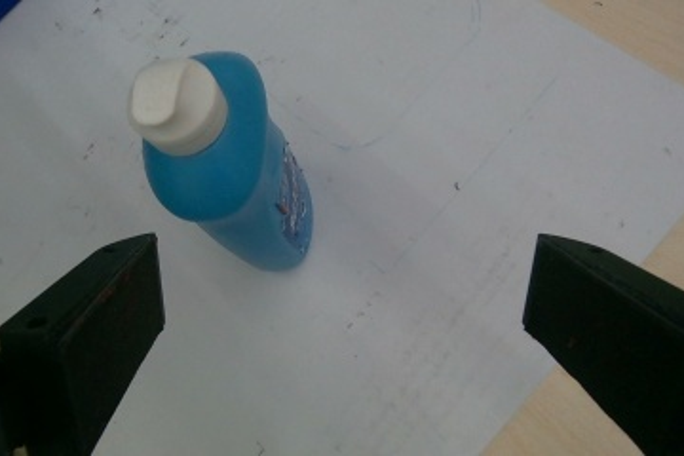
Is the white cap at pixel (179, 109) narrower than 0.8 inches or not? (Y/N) N
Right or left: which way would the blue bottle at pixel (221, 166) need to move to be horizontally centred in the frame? right
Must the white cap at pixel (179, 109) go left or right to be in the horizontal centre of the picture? right
